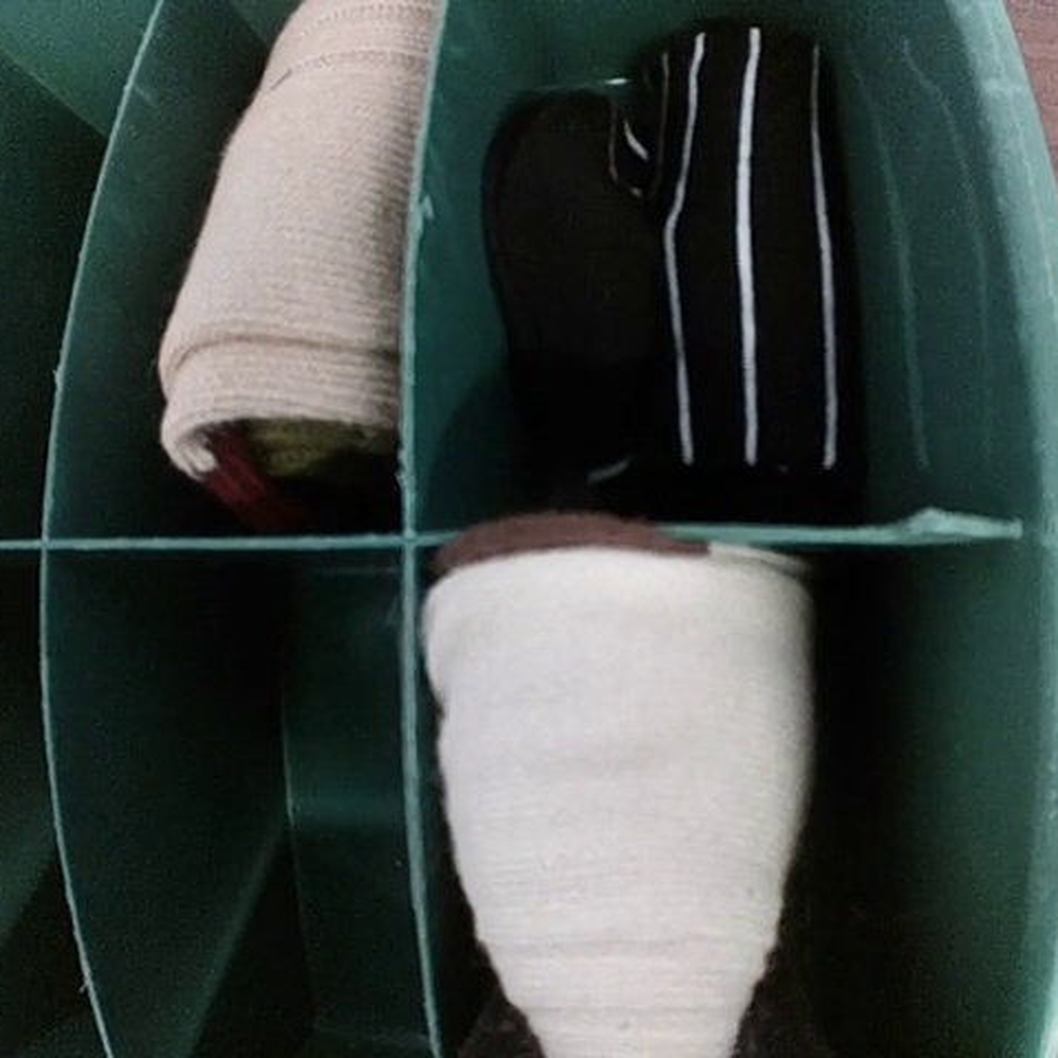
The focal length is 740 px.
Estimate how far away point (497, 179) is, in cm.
9.3
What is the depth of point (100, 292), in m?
0.09
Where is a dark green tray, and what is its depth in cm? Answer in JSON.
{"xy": [201, 649], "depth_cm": 11.9}
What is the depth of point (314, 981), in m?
0.14
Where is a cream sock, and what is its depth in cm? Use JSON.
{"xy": [622, 677], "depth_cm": 6.4}
